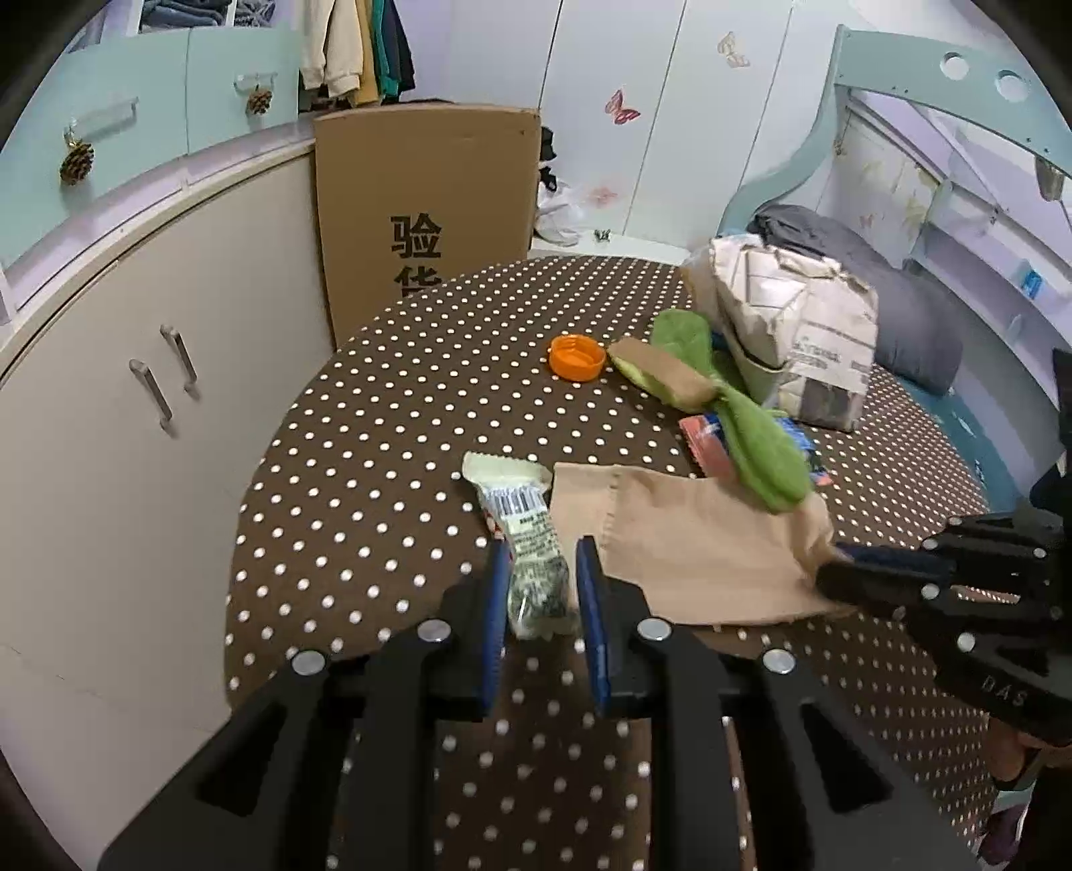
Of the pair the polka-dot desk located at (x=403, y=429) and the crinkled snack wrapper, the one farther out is the polka-dot desk.
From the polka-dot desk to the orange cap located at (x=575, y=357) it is 4.0 inches.
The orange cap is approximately 1.3 inches in width.
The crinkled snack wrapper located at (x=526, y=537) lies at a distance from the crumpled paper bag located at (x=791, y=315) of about 7.7 inches.
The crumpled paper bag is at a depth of 7.9 inches.
